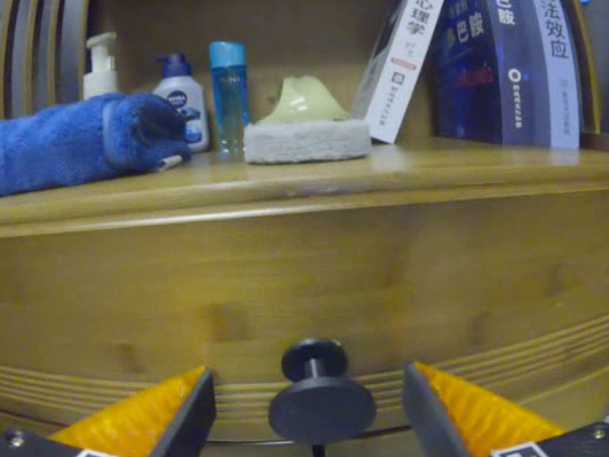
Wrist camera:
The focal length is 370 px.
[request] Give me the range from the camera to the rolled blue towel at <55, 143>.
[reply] About 179 millimetres
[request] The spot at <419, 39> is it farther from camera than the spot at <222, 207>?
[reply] Yes
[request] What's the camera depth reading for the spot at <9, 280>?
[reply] About 130 millimetres
